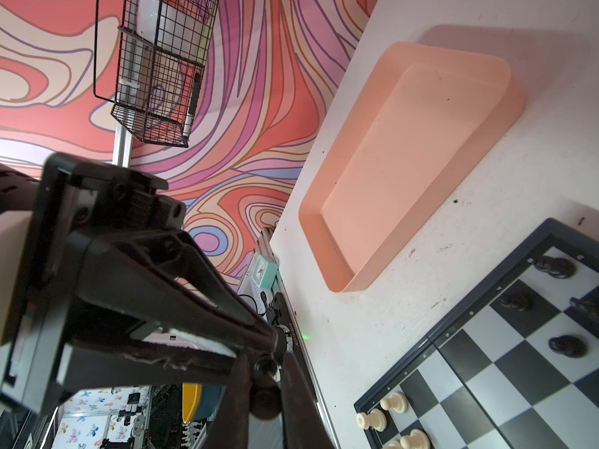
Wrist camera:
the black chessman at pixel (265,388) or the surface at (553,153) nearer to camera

the black chessman at pixel (265,388)

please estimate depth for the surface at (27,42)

around 0.360 m

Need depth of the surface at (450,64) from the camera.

around 0.294 m

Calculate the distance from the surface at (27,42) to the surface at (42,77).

around 0.048 m

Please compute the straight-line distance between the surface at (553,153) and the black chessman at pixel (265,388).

around 0.267 m

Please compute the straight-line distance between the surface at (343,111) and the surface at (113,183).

around 0.444 m

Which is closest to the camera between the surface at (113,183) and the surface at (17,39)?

the surface at (113,183)

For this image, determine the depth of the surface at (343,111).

around 0.478 m

